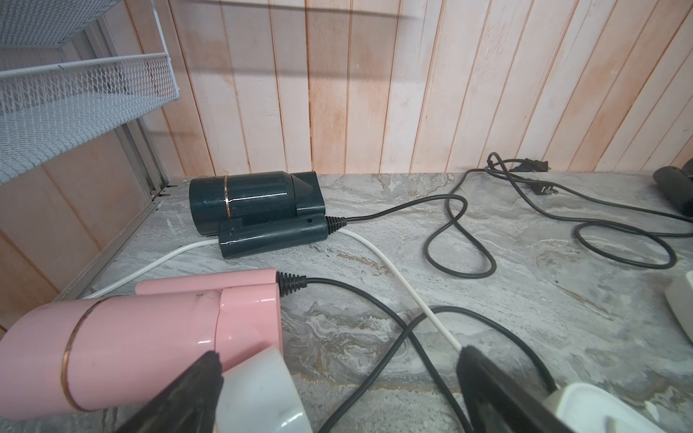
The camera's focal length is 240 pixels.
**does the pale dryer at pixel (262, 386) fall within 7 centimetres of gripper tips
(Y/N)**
Y.

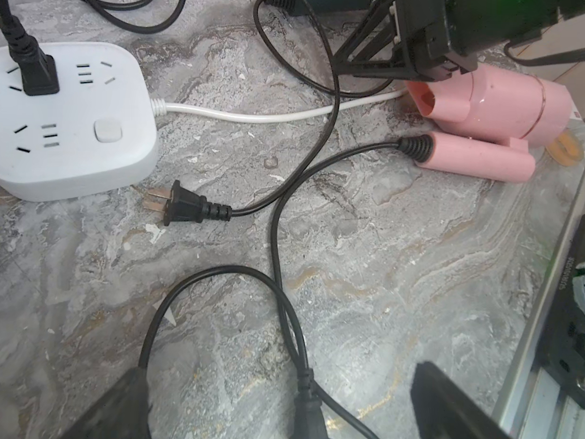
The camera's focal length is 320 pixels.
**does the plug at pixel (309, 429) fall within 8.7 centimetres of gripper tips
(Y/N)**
N.

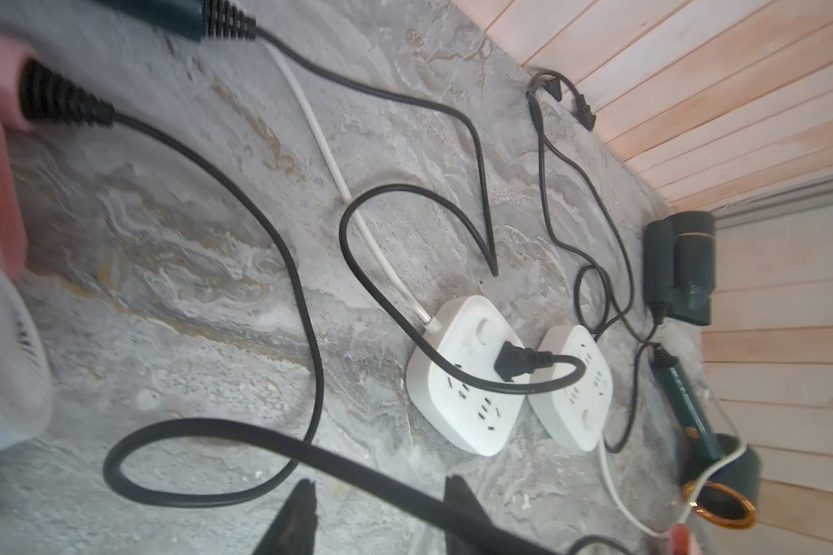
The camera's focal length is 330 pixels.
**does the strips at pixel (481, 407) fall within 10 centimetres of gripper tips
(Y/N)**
N.

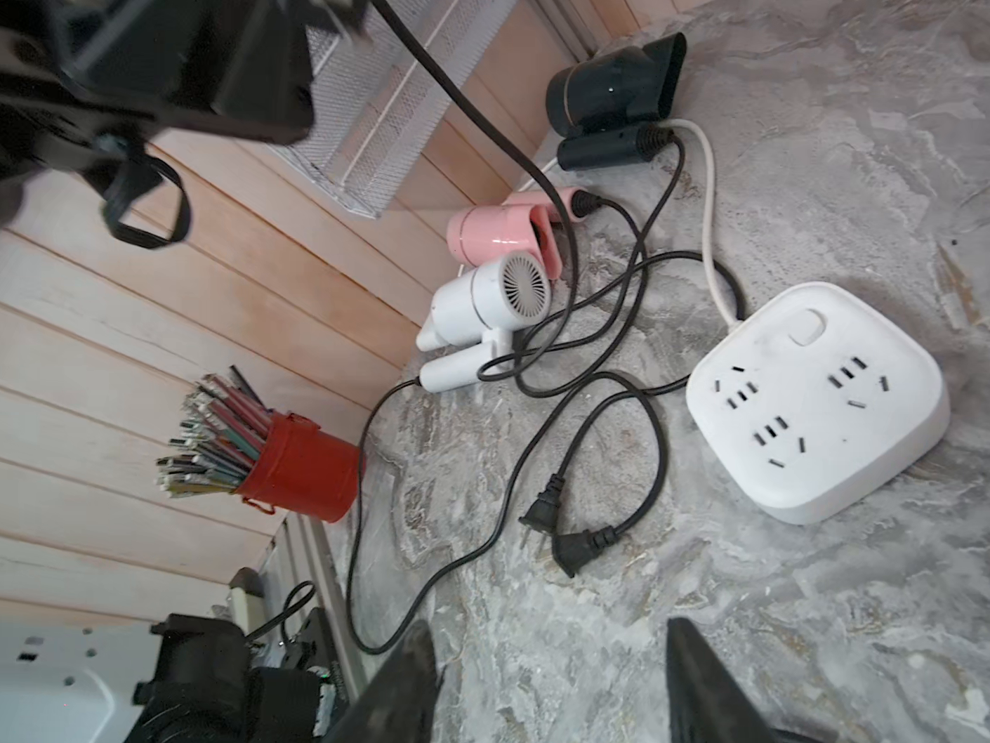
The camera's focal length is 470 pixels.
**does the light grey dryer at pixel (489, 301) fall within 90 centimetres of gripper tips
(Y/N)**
Y.

